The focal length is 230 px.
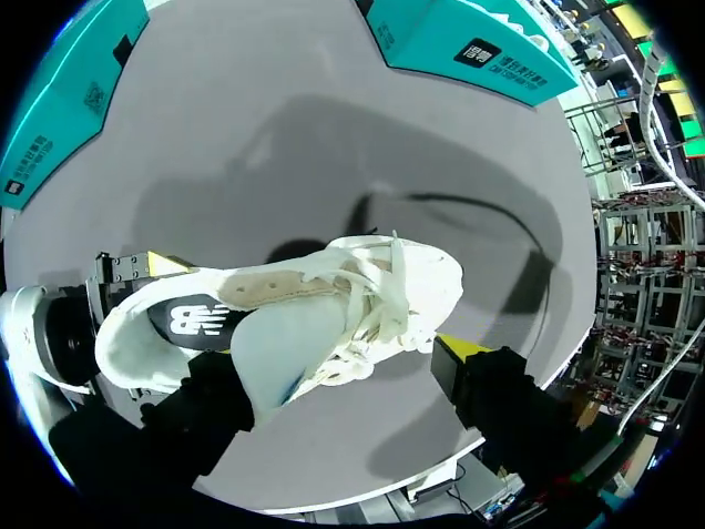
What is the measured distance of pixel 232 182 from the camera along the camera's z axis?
189 millimetres

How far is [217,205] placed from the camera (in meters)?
0.19

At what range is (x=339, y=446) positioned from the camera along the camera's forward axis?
22.8 cm

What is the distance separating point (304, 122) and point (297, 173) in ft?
0.19

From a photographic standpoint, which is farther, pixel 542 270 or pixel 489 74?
pixel 542 270

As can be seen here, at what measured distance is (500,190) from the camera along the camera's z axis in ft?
0.88

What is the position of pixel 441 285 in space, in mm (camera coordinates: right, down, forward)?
(70, 17, 175)

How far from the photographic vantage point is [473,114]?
25.5 cm

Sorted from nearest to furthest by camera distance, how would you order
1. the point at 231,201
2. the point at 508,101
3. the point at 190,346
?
the point at 190,346
the point at 231,201
the point at 508,101

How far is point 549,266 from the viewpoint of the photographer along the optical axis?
1.015 ft

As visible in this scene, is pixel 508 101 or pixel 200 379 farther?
pixel 508 101

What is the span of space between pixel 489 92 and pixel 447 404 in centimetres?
49.1

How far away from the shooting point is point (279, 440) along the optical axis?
0.688 ft

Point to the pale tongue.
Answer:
(274, 353)

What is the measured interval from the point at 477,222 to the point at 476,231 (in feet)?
0.04

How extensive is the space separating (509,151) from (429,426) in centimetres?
42.5

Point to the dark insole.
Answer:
(204,319)

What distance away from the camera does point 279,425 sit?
0.687 feet

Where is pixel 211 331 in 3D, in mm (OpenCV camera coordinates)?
(-110, 53, 155)
